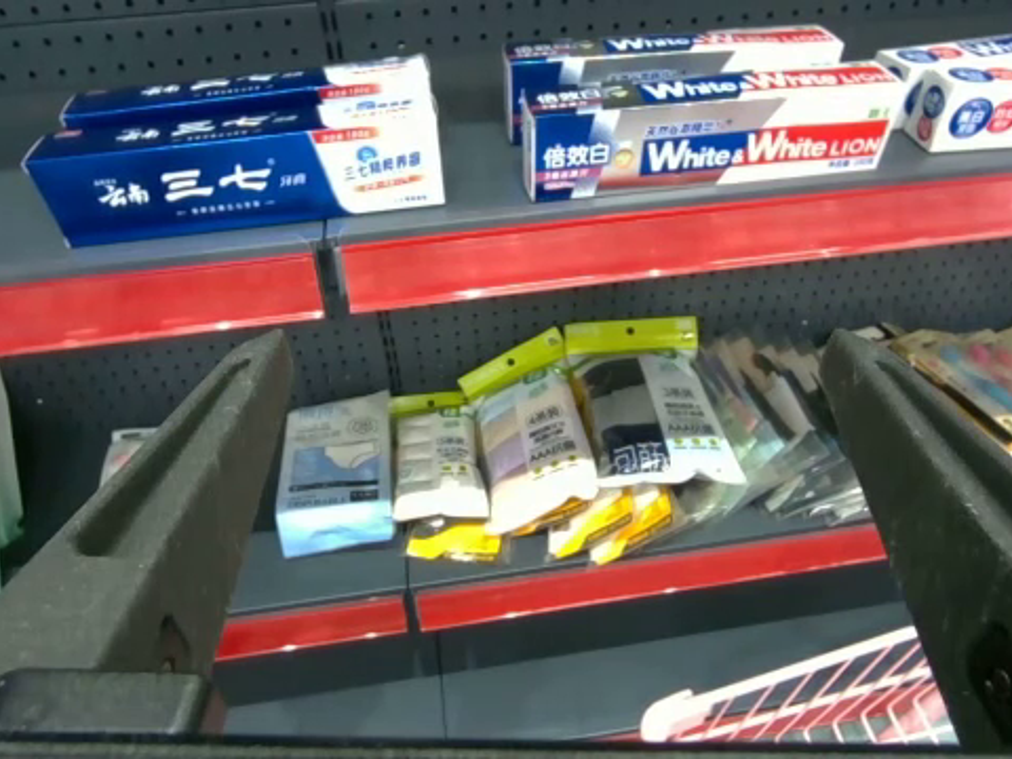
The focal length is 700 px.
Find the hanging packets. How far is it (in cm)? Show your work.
Location: (545, 441)
Edges: (478, 441), (578, 421)
Size in pixels = sqrt((578 - 478)^2 + (441 - 421)^2) = 102 px
Actual size ≈ 12.1 cm
Distance from the camera = focal length * actual size / size in pixels = 700 * 12.1 / 102 = 83.0 cm
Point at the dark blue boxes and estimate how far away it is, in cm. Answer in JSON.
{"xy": [239, 157], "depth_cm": 38.5}
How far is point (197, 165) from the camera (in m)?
0.38
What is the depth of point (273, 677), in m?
1.04
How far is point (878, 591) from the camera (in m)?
1.20
